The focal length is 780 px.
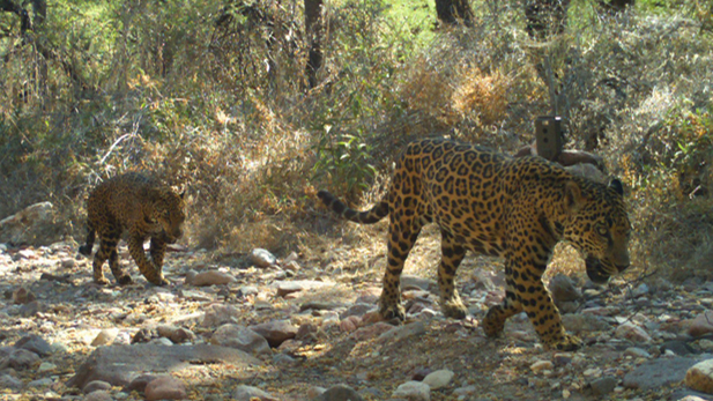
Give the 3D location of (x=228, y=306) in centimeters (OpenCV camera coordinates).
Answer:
(-124, 103, 757)

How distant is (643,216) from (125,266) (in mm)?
6423

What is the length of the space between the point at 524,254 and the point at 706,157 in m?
4.37

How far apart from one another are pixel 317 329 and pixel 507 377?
201 cm

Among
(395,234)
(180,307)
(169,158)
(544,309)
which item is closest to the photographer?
(544,309)

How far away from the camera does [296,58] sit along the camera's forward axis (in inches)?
556

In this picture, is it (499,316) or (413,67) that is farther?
(413,67)

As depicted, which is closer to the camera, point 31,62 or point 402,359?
point 402,359

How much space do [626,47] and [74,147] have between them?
29.2ft

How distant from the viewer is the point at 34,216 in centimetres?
1196

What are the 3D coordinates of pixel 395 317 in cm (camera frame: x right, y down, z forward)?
(34, 101, 680)

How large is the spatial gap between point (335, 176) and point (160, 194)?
8.97ft

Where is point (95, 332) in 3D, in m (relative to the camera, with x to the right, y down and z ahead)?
(-2.37, 1.20, 7.13)

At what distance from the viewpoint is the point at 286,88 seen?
44.2ft

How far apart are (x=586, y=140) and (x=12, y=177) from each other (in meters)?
9.62

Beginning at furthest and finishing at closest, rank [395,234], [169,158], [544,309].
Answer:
[169,158] > [395,234] > [544,309]

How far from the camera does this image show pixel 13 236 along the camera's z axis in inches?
472

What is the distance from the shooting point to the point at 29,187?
1314 centimetres

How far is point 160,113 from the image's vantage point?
12617 mm

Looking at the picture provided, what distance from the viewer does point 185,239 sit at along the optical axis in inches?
434

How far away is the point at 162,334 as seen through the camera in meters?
6.83

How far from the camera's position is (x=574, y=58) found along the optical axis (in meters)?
11.9

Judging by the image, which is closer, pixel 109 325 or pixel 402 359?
pixel 402 359
